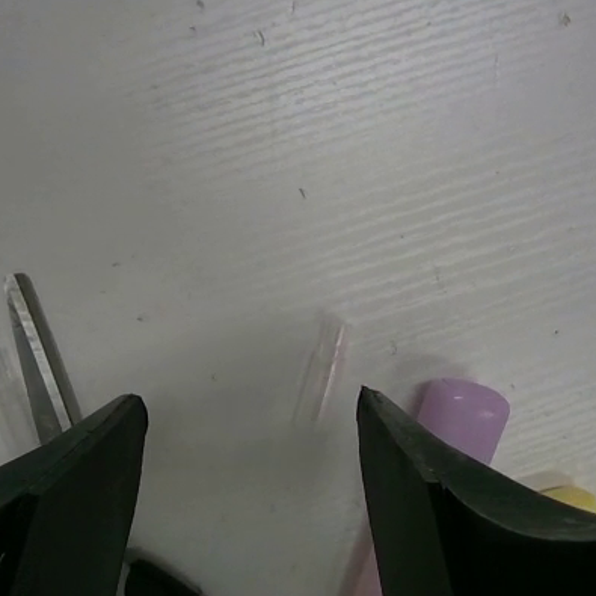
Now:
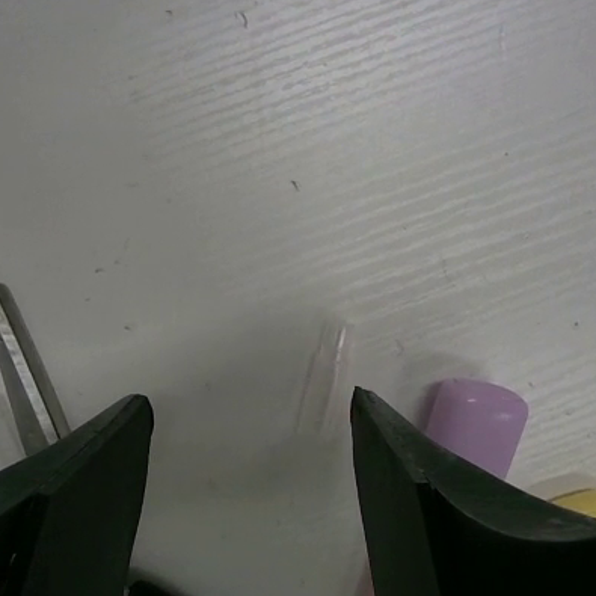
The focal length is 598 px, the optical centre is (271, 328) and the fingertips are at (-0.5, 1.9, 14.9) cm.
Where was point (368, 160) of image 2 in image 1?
[371, 173]
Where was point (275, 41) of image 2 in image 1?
[289, 60]
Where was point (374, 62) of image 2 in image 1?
[380, 83]
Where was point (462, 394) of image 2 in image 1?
[449, 393]
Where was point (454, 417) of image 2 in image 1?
[442, 414]
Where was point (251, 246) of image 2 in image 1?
[259, 248]
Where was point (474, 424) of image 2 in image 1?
[460, 422]
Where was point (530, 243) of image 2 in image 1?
[516, 255]
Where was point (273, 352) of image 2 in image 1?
[275, 347]
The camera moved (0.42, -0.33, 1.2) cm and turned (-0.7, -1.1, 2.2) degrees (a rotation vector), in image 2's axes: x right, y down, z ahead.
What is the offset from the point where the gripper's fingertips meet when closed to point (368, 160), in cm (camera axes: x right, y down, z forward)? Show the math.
Same point in image 1: (371, 173)
Lens distortion: small
With the camera's turn undone = (371, 173) rotated by (0.7, 1.1, -2.2) degrees = (377, 161)
Parallax in x = 377 - 368 = 9 px, too small to triangulate
Depth by eye ~ 15.7 cm
Right of the camera = (x - centre x) * depth / focal length = (368 - 271) * 15.7 / 598 = 2.5 cm
Down from the camera = (y - centre y) * depth / focal length = (160 - 328) * 15.7 / 598 = -4.4 cm
From the fingertips = (right, down, depth) - fingertips = (2.5, -4.4, 15.7) - (-0.5, 1.9, 14.9) = (3.0, -6.3, 0.8) cm
Would the fingertips close on that exact spot? no
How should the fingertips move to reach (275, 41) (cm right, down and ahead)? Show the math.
Same point in image 1: (289, 60)
Lens distortion: small
With the camera's turn undone = (289, 60) rotated by (0.7, 1.1, -2.2) degrees = (290, 50)
Parallax in x = 290 - 275 = 15 px
Pixels from centre = 290 - 271 = 19 px
Depth = (focal length * move right - pixels from centre * move ahead) / parallax = (598 * 0.42 - 19 * 1.2) / 15 = (251.16 - 22.8) / 15 = 228.36 / 15 = 15.2 cm
Right of the camera = (x - centre x) * depth / focal length = (275 - 271) * 15.2 / 598 = 0.1 cm
Down from the camera = (y - centre y) * depth / focal length = (41 - 328) * 15.2 / 598 = -7.3 cm
From the fingertips = (right, down, depth) - fingertips = (0.1, -7.3, 15.2) - (-0.5, 1.9, 14.9) = (0.6, -9.2, 0.3) cm
Would the fingertips close on that exact spot? no
